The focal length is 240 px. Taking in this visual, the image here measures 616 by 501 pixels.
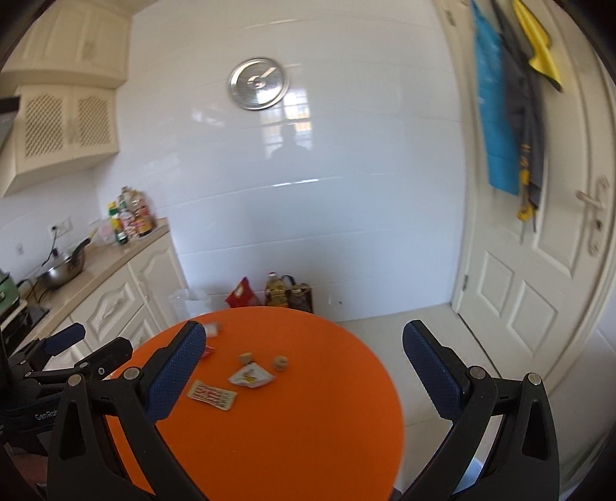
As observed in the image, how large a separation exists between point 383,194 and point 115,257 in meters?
1.38

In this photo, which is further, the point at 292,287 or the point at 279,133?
the point at 292,287

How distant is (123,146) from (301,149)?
1110 mm

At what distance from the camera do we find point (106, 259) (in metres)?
0.84

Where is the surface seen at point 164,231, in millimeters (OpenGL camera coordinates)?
(-802, 131, -1218)

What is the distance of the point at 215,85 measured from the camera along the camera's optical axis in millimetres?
939

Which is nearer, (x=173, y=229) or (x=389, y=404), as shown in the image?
(x=389, y=404)

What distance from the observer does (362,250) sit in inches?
51.48

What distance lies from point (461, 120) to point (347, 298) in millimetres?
1295

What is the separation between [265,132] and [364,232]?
737 millimetres

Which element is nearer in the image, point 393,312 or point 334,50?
point 334,50

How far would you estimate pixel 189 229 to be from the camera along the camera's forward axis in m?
1.27

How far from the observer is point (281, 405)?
0.32 metres

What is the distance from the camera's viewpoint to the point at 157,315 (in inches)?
41.11

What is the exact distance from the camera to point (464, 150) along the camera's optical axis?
3.388 ft

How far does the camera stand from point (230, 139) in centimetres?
106.7

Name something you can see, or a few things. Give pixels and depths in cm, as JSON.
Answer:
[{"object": "crumpled wrapper", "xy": [250, 376], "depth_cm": 37.2}, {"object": "flat wrapper", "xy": [212, 394], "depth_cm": 33.6}]

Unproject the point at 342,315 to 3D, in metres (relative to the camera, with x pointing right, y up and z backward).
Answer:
(0.261, -0.406, -1.495)
